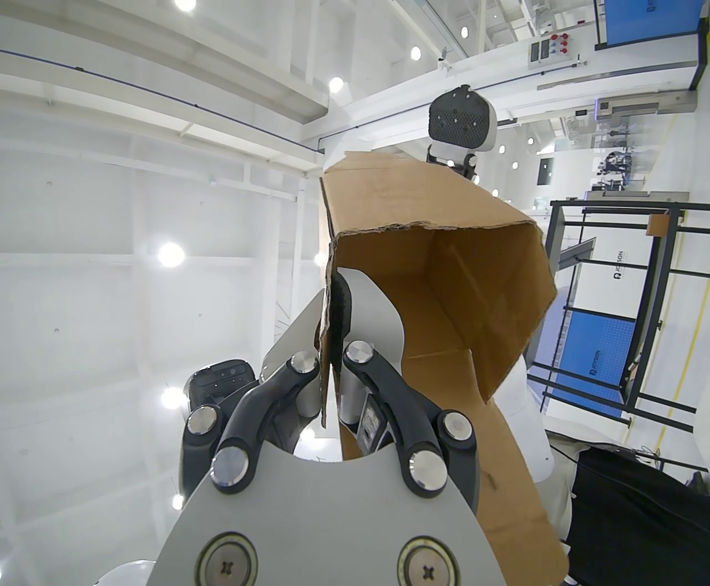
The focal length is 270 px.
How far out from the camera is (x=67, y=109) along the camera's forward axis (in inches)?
119.96

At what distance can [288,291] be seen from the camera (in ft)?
18.391

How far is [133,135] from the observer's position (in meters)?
3.649

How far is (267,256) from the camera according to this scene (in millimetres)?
5196

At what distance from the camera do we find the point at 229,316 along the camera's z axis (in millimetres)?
5032

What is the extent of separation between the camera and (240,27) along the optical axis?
367.1 centimetres

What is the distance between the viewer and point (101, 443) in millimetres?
4058

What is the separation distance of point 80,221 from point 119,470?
408.9cm

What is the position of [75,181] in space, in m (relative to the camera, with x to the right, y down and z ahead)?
(-3.504, -1.395, 3.330)

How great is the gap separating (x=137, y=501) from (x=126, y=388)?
2.323 metres

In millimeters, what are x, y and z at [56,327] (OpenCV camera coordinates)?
(-3887, 551, 3467)

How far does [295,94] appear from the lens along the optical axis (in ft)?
13.985

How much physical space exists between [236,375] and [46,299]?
4.543 m

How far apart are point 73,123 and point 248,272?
3154 millimetres

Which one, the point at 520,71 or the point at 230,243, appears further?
the point at 230,243

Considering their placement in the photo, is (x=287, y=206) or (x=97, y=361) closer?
(x=97, y=361)

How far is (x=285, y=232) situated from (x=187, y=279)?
1955mm

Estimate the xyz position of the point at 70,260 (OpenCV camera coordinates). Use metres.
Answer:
(-3.641, -0.361, 3.446)

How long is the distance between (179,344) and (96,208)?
2.376 metres

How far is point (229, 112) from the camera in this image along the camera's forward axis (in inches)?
165.86
